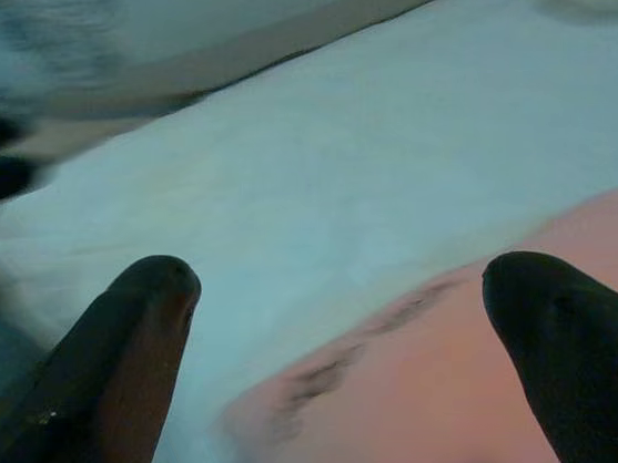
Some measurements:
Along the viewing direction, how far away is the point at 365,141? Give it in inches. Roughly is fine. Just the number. 23
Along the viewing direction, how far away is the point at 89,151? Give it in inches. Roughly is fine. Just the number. 23
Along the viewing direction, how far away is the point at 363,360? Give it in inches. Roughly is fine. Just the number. 8
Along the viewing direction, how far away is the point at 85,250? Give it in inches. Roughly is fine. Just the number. 18
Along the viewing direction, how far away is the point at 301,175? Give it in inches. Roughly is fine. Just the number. 21
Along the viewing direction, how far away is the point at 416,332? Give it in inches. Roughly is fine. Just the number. 9
